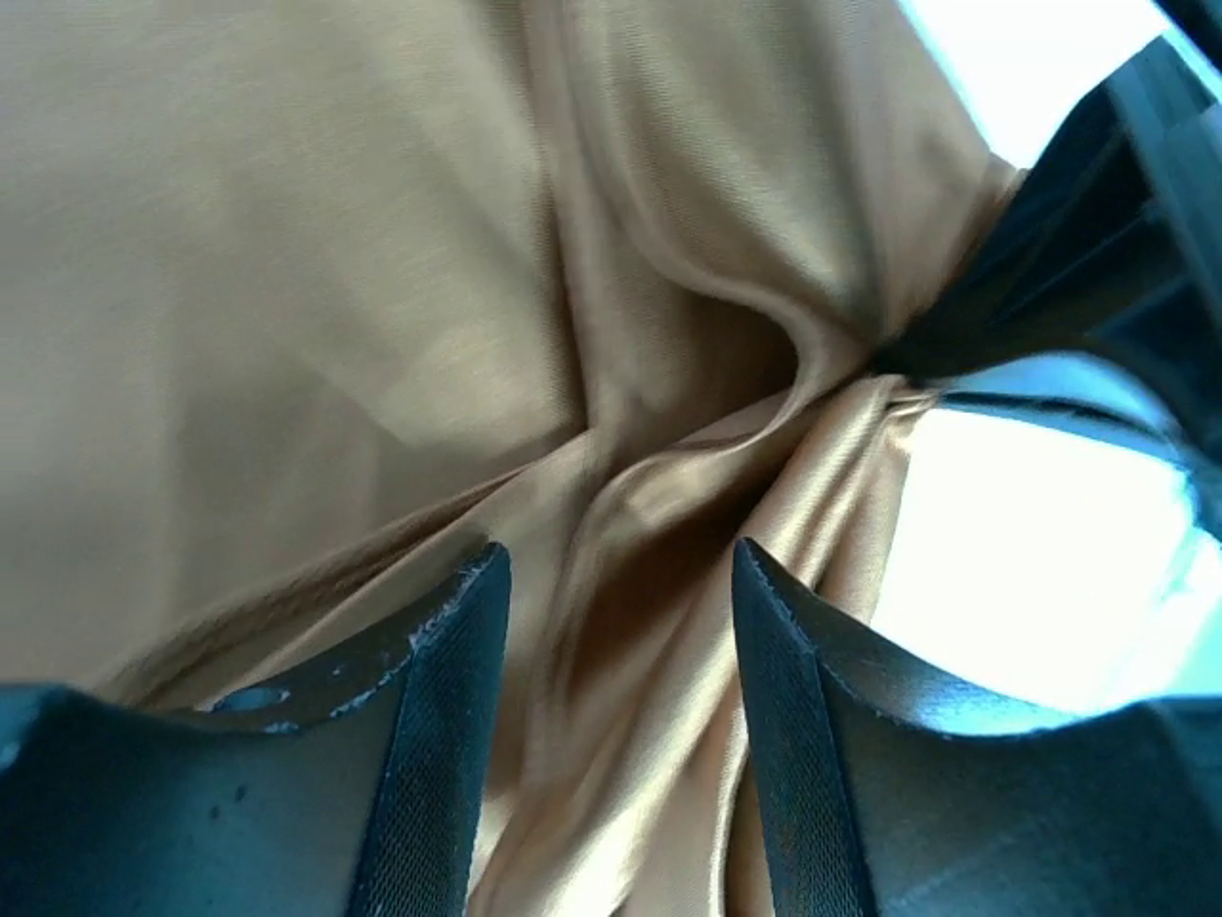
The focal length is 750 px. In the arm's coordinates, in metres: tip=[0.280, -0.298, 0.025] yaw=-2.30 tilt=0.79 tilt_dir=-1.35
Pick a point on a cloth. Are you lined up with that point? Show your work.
Cloth: at (384, 285)
Where the gripper would land if it went straight down: (595, 543)
Error right in the picture: about -0.037 m
Error up in the picture: about 0.053 m
Picture right, in the arm's axes = (cos(yaw), sin(yaw)) = (cos(-2.30), sin(-2.30)) = (-0.666, -0.746)
Picture up, in the arm's axes = (-sin(yaw), cos(yaw)) = (0.746, -0.666)
Move = error right * picture right + error up * picture up = -0.037 * (-0.666, -0.746) + 0.053 * (0.746, -0.666) = (0.064, -0.008) m
Goal = tip + move = (0.280, -0.298) + (0.064, -0.008) = (0.344, -0.306) m
Distance to move = sqrt(0.064^2 + (-0.008)^2) = 0.064 m
Lined up (within 0.02 m)? 0.064 >= 0.02, so no
